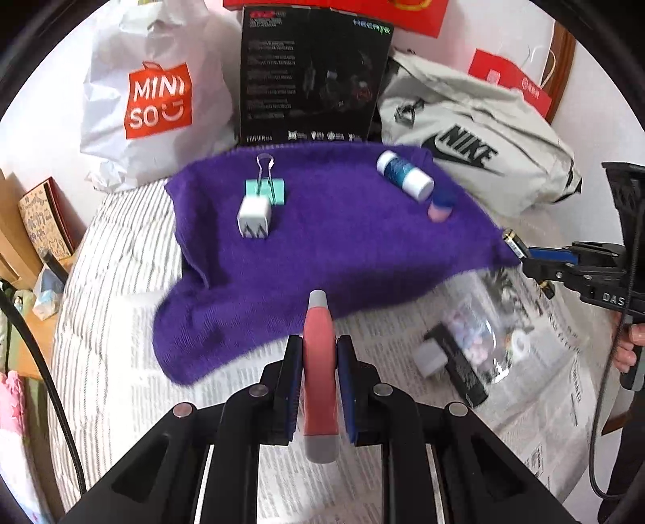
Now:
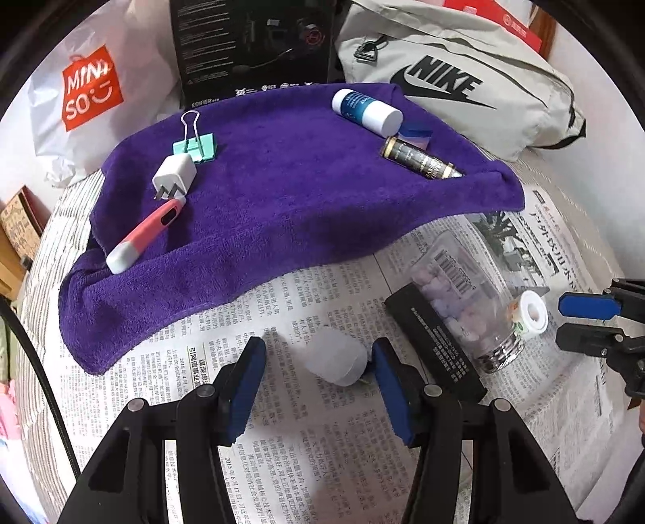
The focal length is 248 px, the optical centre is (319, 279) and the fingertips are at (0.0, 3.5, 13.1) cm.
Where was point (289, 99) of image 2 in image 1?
[343, 155]
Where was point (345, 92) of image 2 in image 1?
[389, 157]
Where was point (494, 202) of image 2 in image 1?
[497, 261]
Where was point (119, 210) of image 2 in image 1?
[202, 236]
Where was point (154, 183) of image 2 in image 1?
[238, 220]
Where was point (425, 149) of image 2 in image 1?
[448, 215]
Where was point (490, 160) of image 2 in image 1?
[497, 228]
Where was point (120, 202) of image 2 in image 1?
[201, 229]
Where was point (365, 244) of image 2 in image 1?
[408, 293]
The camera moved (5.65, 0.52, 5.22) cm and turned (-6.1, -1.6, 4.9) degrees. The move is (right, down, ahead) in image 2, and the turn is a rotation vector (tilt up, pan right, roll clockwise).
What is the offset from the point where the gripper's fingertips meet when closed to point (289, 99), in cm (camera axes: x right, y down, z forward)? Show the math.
Same point in image 1: (343, 155)
Lens distortion: too large to triangulate
Estimated depth: about 22.4 cm
Right of the camera: about -3.3 cm
Down from the camera: about -20.3 cm
From the fingertips = (right, down, depth) - fingertips = (-3.3, -20.3, 22.4) - (0.0, 3.5, 13.1) = (-3.3, -23.8, 9.3) cm
Between the fingers? no
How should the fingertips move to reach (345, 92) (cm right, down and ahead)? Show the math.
Same point in image 1: (389, 157)
Lens distortion: too large to triangulate
Estimated depth: about 21.2 cm
Right of the camera: about 2.9 cm
Down from the camera: about -20.3 cm
From the fingertips = (right, down, depth) - fingertips = (2.9, -20.3, 21.2) - (0.0, 3.5, 13.1) = (2.9, -23.8, 8.1) cm
Between the fingers? no
